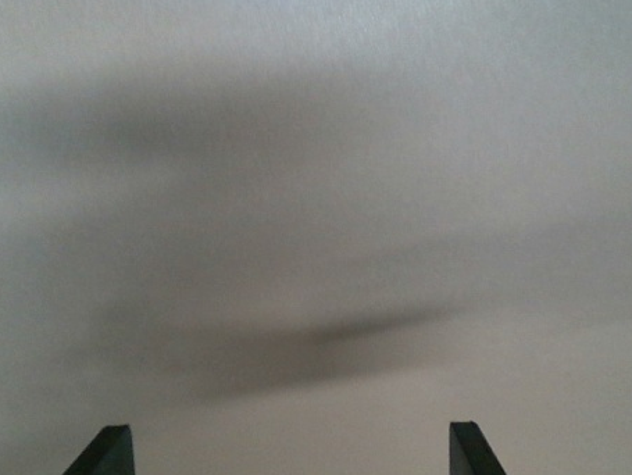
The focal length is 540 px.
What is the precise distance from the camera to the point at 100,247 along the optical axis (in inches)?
8.28

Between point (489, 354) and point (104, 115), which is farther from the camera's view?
point (489, 354)

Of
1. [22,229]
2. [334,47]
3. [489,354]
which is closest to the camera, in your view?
[334,47]

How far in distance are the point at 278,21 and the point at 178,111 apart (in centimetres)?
4.7

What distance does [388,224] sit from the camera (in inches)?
8.24

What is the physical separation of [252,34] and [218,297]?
0.102 metres

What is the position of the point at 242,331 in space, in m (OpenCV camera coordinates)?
(-0.031, 0.039, 0.225)

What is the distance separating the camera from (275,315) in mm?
222

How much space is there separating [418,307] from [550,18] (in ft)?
0.390

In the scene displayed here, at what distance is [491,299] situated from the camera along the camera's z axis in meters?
0.222

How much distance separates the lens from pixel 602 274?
219 mm

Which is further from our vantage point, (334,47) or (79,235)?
(79,235)

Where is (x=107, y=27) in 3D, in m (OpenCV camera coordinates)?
(-0.071, -0.071, 0.182)

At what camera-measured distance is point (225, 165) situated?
0.656ft

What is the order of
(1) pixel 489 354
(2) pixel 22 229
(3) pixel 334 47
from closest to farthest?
(3) pixel 334 47, (2) pixel 22 229, (1) pixel 489 354

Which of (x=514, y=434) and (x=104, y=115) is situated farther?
(x=514, y=434)

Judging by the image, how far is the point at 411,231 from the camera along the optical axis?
0.690 ft

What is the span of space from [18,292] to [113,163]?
2.70 inches

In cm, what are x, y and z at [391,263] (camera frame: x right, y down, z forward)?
(3.0, 1.0, 21.5)

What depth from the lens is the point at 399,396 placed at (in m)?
0.238

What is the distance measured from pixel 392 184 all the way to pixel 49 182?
12.8 cm

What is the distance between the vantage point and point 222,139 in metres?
0.197

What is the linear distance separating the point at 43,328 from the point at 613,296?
0.237 metres
